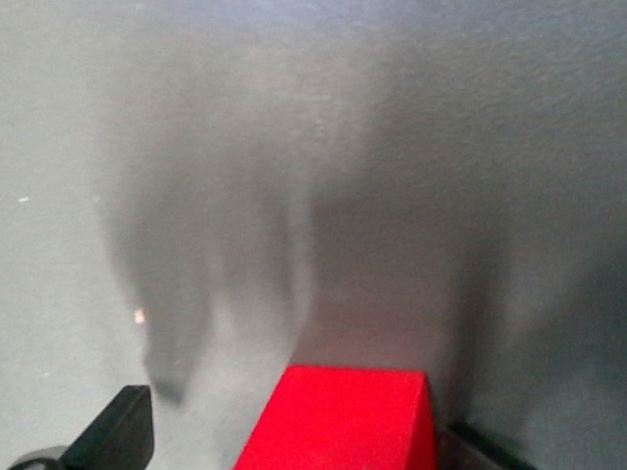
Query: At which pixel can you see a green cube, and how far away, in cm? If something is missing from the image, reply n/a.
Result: n/a
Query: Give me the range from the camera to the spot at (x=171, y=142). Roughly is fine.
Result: Somewhere near 11 centimetres.
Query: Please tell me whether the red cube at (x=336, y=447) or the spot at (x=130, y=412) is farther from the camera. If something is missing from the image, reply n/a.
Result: Farther: the spot at (x=130, y=412)
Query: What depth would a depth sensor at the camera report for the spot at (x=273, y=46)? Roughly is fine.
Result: 9 centimetres or so.
